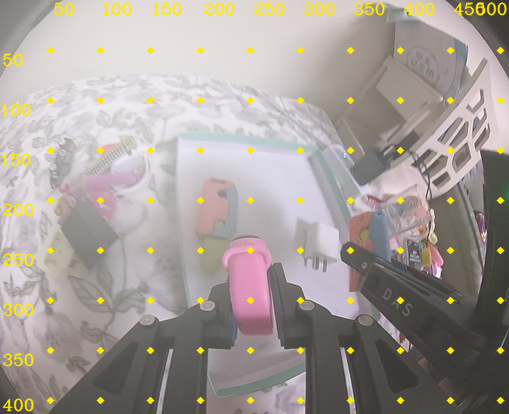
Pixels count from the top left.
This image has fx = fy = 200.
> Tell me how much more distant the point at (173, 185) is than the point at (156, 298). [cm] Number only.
5.7
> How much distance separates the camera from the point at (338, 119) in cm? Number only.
51.7
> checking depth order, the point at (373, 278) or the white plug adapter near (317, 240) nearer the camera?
point at (373, 278)
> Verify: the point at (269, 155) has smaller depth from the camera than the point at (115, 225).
no
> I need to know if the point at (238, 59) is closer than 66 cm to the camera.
yes
